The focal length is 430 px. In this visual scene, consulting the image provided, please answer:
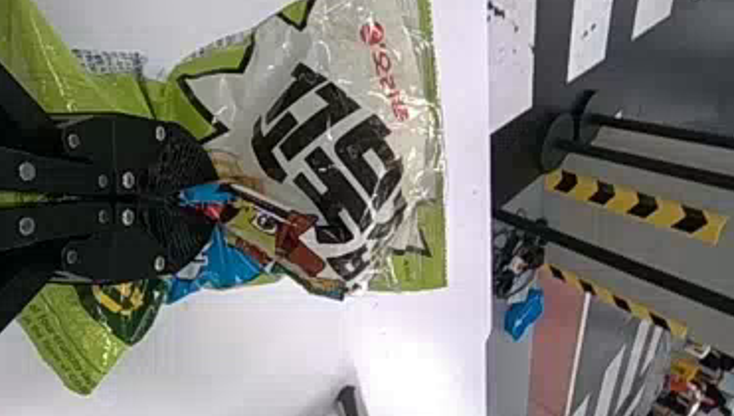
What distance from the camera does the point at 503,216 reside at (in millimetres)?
1731

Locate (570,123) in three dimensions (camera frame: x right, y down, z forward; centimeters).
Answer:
(107.6, -44.7, 230.4)

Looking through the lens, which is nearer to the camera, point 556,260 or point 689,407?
point 556,260

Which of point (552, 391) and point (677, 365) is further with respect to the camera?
point (677, 365)

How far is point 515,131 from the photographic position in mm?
2048

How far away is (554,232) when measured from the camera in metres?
1.601

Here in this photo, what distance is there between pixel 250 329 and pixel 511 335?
8.898ft

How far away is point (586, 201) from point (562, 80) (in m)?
0.636

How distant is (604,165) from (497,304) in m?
0.967

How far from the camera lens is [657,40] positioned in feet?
9.366

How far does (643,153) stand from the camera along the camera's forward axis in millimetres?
2538

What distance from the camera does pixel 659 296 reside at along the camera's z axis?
7.335 ft

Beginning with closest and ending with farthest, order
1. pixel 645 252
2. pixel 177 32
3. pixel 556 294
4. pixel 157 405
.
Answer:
pixel 177 32, pixel 157 405, pixel 645 252, pixel 556 294

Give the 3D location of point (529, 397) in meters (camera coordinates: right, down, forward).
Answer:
(1.339, 1.565, 3.635)

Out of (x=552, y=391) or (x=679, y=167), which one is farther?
(x=552, y=391)

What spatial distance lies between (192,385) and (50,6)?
29.7cm

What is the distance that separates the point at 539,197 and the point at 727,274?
2.846ft

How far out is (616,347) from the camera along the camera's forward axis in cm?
516.6

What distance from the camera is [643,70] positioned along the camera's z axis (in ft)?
9.449

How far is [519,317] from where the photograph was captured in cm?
270.9

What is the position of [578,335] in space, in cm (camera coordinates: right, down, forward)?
(190.5, 115.1, 397.0)

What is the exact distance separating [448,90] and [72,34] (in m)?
0.332

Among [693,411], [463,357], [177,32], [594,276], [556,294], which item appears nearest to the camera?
[177,32]
